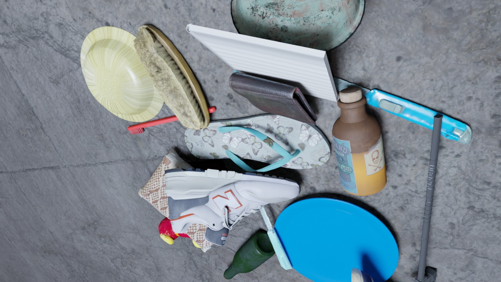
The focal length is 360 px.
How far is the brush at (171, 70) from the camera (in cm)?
59.6
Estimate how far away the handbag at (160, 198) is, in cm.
70.8
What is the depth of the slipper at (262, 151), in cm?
60.5
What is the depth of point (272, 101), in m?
0.494
